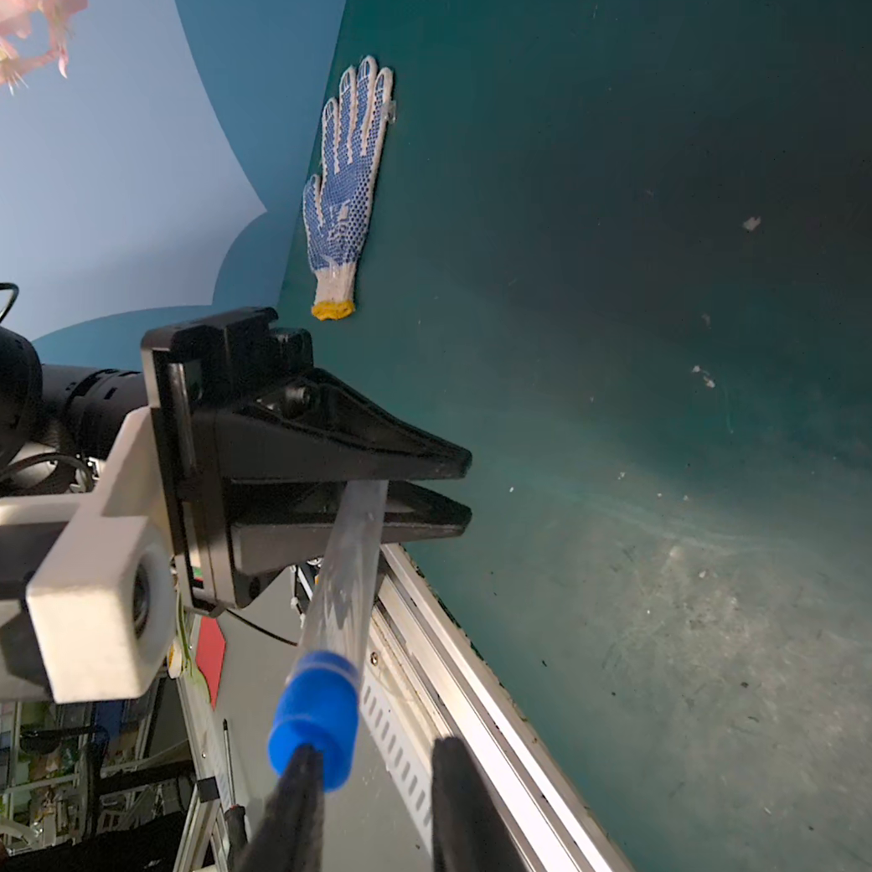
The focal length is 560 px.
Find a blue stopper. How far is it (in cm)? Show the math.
Position in the image: (314, 715)
Edge pixels: (276, 708), (357, 728)
Span in the image = √((357 - 276)² + (728 - 708)²) = 83 px
True span ≈ 1.5 cm
Distance = focal length · true span / span in the image = 560 · 1.5 / 83 = 10.1 cm
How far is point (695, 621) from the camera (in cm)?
24.6
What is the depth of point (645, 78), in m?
0.28
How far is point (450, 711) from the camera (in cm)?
37.7
